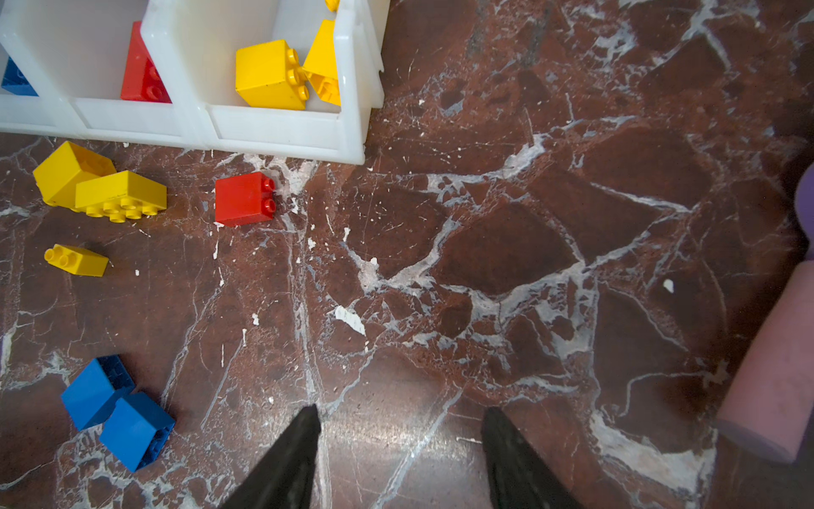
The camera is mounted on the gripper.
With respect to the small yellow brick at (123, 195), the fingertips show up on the right side of the frame.
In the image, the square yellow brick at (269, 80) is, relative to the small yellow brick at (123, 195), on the right.
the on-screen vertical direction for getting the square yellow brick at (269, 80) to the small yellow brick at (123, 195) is down
